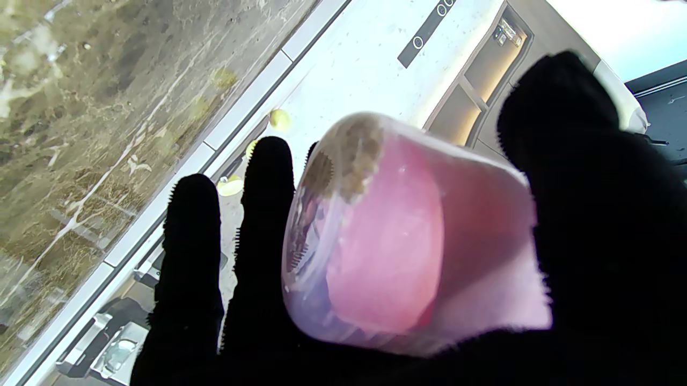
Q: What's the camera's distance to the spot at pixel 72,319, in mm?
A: 442
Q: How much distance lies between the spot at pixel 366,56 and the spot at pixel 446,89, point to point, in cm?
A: 23.1
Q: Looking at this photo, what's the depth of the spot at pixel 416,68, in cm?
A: 69.6
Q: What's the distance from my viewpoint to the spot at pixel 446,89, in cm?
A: 73.1
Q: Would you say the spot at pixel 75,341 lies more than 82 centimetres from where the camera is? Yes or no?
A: No.
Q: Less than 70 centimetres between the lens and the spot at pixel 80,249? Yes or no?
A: Yes.
